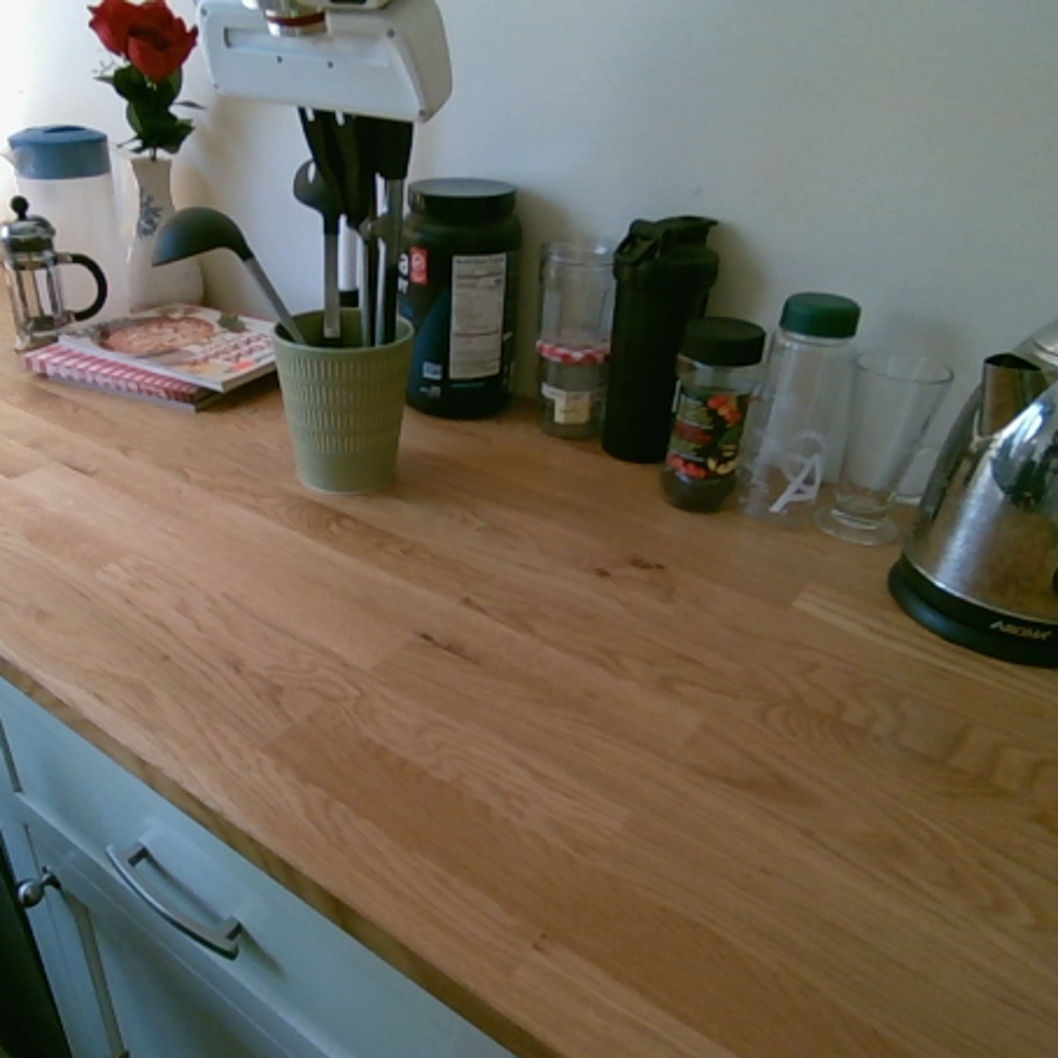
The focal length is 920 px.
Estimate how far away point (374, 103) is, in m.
0.649
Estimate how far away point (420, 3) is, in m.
0.601
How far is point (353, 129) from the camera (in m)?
0.686
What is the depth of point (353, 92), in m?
0.652
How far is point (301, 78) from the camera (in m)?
0.667
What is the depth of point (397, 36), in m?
0.593
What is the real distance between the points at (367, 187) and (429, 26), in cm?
15.1
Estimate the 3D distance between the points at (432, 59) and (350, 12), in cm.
6.0
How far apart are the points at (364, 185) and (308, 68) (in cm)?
10.1
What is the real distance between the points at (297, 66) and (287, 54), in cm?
1.0
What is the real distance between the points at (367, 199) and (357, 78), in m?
0.116
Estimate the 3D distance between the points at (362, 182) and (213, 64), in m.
0.140
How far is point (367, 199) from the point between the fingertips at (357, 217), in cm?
1.9
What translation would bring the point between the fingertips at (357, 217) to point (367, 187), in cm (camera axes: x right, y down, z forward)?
0.8, -1.6, -2.2
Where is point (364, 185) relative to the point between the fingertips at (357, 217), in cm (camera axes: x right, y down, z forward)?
0.7, -1.6, -2.7
